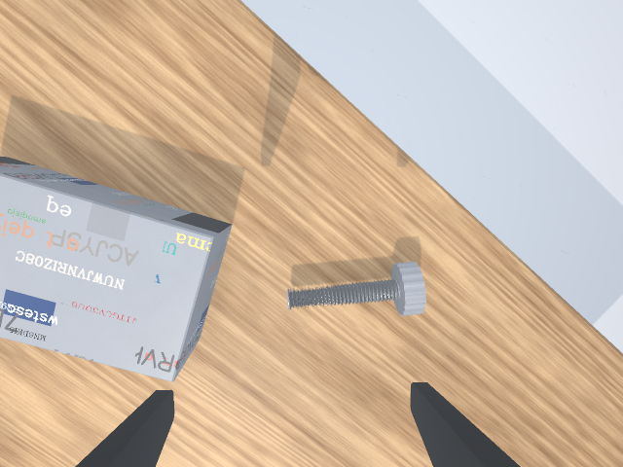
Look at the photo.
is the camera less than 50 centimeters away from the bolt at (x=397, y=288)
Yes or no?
yes
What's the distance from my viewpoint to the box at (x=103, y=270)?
The depth is 15.9 centimeters.
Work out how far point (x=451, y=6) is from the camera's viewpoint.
Point (x=451, y=6) sits about 76.3 centimeters away.
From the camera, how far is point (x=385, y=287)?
Point (x=385, y=287) sits about 19.6 centimeters away.
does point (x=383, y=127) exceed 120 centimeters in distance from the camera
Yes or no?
no
